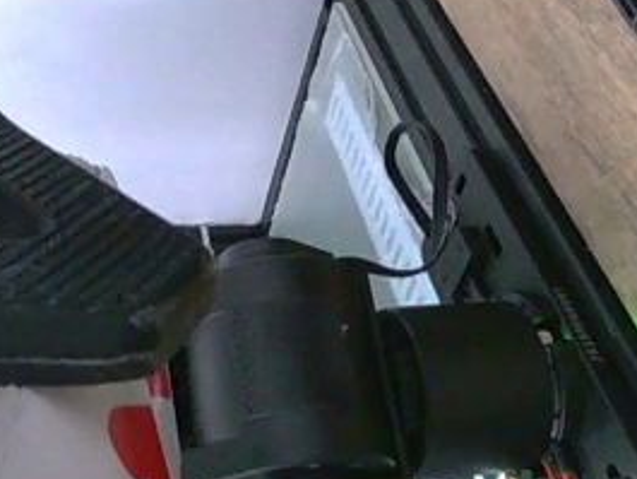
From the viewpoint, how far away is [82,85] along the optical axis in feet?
1.952

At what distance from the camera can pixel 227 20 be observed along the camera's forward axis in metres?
0.581

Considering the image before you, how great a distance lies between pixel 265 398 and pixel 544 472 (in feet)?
0.398

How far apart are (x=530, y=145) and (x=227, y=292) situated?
0.146m

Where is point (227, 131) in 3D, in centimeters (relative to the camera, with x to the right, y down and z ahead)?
(-6.5, -7.7, 65.9)

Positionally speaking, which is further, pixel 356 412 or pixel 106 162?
pixel 106 162

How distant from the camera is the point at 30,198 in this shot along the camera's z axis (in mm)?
87

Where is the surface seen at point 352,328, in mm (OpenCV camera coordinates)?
(10, 28, 303)

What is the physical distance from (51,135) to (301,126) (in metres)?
0.168

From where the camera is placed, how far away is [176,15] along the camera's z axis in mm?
570

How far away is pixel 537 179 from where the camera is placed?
0.370 meters

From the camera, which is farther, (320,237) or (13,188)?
(320,237)

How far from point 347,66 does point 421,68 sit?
99 millimetres

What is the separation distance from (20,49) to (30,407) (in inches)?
20.83

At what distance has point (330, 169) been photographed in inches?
22.86

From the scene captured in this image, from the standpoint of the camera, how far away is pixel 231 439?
10.95 inches

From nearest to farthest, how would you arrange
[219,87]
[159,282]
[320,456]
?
[159,282] < [320,456] < [219,87]

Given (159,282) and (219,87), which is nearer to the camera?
(159,282)

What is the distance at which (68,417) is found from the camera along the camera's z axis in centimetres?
7.4

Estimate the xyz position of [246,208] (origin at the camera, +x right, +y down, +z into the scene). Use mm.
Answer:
(-57, -25, 730)

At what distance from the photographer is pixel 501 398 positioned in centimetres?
32.5

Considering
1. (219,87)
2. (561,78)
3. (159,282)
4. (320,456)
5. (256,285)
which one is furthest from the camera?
(219,87)

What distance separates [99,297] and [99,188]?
1.9cm
